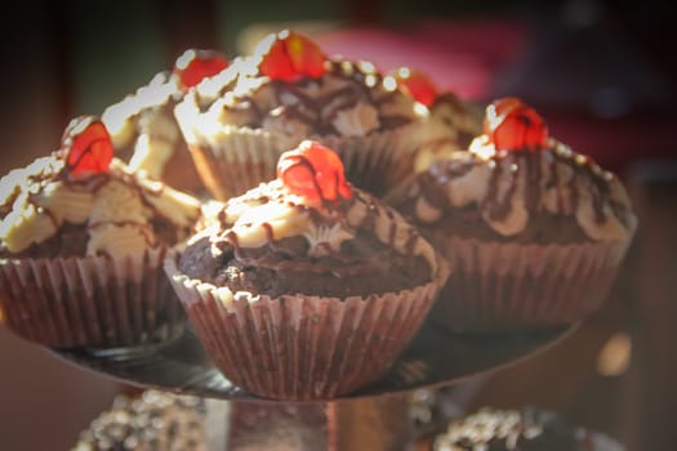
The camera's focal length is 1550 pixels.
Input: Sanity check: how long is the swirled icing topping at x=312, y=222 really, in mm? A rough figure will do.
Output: 58
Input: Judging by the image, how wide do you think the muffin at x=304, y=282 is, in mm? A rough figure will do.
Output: 68
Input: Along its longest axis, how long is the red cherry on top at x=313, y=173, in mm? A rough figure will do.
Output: 20
